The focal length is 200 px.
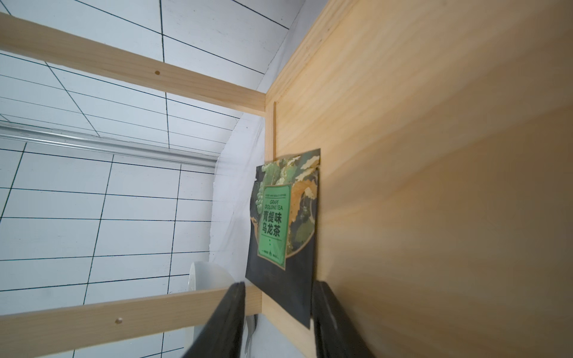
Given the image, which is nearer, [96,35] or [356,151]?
[356,151]

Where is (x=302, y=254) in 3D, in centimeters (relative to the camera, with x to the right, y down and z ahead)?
(1.3, 3.9, 11.1)

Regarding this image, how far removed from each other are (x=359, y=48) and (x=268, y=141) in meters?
0.099

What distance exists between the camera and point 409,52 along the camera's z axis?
0.074 metres

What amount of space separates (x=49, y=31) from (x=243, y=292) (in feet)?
0.674

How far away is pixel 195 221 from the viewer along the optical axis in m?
0.618

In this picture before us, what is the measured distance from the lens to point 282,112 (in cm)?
16.9

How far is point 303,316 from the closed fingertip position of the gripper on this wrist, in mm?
24

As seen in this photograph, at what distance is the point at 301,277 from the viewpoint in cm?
11.0

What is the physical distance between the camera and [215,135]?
51.9 centimetres

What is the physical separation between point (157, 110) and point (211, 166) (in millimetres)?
260

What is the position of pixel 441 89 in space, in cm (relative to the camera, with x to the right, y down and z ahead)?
(5.1, -2.6, 6.2)

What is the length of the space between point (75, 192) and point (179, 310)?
587mm

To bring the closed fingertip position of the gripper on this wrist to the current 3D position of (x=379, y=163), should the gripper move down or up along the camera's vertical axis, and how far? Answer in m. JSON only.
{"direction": "up", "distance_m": 0.056}

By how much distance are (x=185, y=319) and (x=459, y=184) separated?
16.4cm

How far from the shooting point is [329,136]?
0.356 ft

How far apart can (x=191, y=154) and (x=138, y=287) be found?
36.4 centimetres

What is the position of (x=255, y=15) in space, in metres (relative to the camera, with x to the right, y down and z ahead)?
(-0.027, -0.180, 0.236)

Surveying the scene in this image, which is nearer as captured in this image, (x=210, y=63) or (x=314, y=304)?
(x=314, y=304)

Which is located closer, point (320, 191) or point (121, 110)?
point (320, 191)

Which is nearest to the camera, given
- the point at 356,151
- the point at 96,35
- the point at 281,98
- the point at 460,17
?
the point at 460,17

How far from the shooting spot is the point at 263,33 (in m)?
0.256

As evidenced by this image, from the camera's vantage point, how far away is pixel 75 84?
0.348 m

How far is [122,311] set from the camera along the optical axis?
12.3 centimetres

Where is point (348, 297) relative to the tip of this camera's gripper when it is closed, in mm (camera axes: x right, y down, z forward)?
(28, -5, -12)

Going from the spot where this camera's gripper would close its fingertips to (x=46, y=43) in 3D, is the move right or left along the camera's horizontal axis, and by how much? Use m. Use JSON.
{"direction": "left", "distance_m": 0.156}

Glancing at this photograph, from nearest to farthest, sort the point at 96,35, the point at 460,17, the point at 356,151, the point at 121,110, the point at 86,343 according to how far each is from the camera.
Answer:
1. the point at 460,17
2. the point at 356,151
3. the point at 86,343
4. the point at 96,35
5. the point at 121,110
